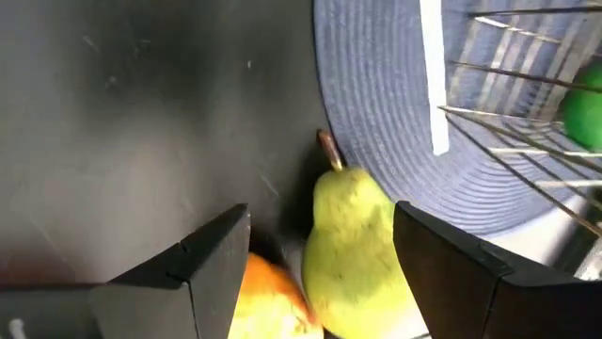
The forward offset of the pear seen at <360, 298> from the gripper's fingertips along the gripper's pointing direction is 0.7 centimetres.
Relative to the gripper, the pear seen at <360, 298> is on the right.
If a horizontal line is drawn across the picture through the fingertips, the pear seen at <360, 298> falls below it.
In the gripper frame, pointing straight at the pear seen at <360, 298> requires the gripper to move down.
